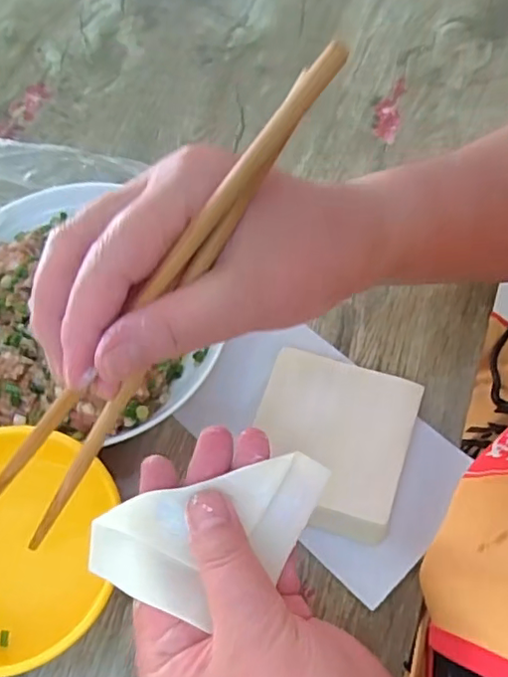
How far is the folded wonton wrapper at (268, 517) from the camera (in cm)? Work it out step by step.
Endpoints: (89, 545), (328, 479)
Real size ≈ 10.0 cm
Size in pixels = √((328 - 89)² + (545 - 479)²) = 248 px
Focal length ≈ 600 px
Depth = focal length × real size / size in pixels = 600 × 10.0 / 248 = 24.2 cm
